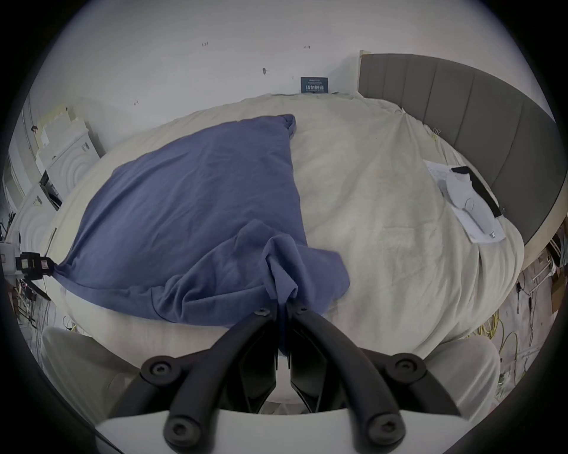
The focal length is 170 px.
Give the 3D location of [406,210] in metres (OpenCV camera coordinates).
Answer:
(0.167, -0.024, 0.191)

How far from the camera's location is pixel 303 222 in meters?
0.193

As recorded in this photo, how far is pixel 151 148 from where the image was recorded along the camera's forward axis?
0.431 meters

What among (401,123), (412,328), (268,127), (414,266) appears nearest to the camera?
(412,328)

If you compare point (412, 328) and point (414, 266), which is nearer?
point (412, 328)

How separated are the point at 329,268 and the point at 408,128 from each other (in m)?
0.498

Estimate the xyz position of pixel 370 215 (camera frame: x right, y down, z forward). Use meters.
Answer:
(0.106, -0.015, 0.191)

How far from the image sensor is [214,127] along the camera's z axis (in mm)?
365

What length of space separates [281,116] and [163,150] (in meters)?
0.358

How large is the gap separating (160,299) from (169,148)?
0.434 meters

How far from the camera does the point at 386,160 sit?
0.843ft

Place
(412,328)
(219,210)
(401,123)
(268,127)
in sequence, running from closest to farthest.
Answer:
(412,328) → (219,210) → (268,127) → (401,123)

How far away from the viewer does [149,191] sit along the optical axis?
0.267m

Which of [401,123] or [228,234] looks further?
[401,123]

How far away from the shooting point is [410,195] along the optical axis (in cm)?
20.6

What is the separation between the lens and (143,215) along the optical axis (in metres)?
0.227

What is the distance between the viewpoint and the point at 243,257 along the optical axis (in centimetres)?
15.3

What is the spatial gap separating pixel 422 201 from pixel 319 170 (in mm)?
170

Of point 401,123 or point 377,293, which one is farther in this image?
point 401,123

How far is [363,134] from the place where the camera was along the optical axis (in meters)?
0.321

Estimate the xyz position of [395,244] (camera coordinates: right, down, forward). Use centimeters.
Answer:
(12.6, 2.0, 16.4)

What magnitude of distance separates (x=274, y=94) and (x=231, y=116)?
54.7cm

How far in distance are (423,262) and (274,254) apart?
168mm
